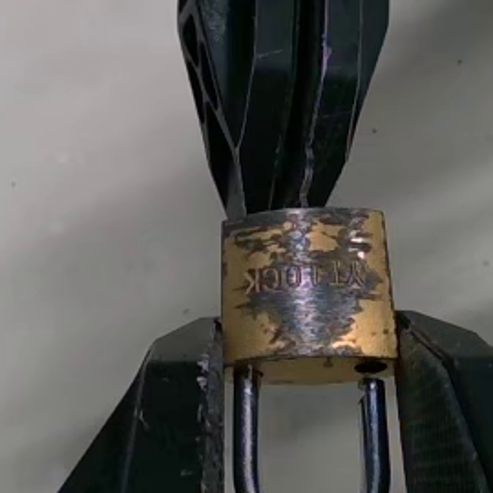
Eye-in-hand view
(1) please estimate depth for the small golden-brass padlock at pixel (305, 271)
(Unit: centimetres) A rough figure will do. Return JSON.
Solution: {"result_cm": 9}
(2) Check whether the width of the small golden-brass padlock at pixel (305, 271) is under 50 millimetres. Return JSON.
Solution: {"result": true}
